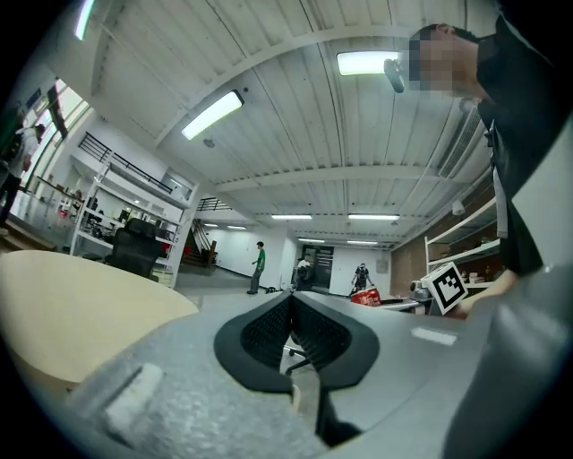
Looking through the camera, the spot at (x=402, y=194) is about 2.38 m away.
The Euclidean distance from the spot at (x=322, y=161) to the spot at (x=312, y=101) measures 1.04 m.
The picture puts the spot at (x=378, y=137) at a depth of 1.46 m.
The distance between the camera and the spot at (x=400, y=290) comes out to 3.88 m.
From the look of it, the spot at (x=312, y=101) is 1.24 m from the camera.
Seen from the camera, the spot at (x=322, y=161) lies at a depth of 2.17 m.
Between the spot at (x=274, y=211) and the spot at (x=402, y=194), the distance is 3.67 m.
Comparing how far the spot at (x=274, y=211) and the spot at (x=337, y=124) are from the camera, the nearer is the spot at (x=337, y=124).
